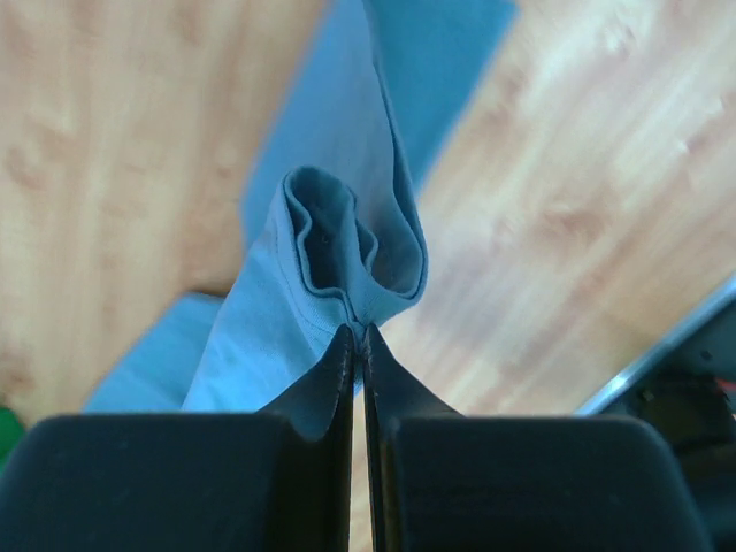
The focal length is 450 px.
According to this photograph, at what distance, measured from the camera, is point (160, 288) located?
1.445 feet

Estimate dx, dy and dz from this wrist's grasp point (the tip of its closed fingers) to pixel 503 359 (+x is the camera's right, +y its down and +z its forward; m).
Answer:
(0.123, 0.054, 0.239)

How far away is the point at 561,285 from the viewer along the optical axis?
344 millimetres

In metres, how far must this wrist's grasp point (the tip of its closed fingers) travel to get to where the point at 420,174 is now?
0.207

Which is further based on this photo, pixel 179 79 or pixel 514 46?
pixel 179 79

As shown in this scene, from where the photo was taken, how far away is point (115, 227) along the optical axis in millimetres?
417

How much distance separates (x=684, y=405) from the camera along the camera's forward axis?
1.029 feet

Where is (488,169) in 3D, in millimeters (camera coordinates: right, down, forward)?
(89, -74, 316)

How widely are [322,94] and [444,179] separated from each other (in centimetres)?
10.5

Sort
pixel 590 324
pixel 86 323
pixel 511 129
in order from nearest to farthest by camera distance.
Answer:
pixel 511 129, pixel 590 324, pixel 86 323

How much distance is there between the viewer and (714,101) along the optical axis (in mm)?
266

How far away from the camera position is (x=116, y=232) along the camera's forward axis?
16.57 inches

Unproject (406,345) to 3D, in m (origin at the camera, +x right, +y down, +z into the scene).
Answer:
(0.039, 0.065, 0.404)

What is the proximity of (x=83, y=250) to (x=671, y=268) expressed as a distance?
0.518m

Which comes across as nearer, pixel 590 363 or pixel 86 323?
pixel 590 363

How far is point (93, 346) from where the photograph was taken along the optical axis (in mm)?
507

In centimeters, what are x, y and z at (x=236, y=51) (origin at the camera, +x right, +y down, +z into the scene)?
(-9.1, -16.0, 31.8)

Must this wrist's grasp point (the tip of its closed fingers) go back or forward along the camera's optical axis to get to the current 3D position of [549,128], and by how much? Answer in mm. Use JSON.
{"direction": "forward", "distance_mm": 145}

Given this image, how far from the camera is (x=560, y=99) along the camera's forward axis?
285 mm

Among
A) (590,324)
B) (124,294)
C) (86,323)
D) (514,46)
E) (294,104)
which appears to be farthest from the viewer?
(86,323)

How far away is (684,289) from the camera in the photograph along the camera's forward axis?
0.323 m

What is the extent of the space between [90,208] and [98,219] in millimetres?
12

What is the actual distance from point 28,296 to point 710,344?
25.85 inches

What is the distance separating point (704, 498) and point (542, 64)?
10.61 inches

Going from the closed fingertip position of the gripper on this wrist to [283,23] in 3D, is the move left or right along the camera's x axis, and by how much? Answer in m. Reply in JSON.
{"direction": "left", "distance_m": 0.053}

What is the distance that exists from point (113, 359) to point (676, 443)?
0.542m
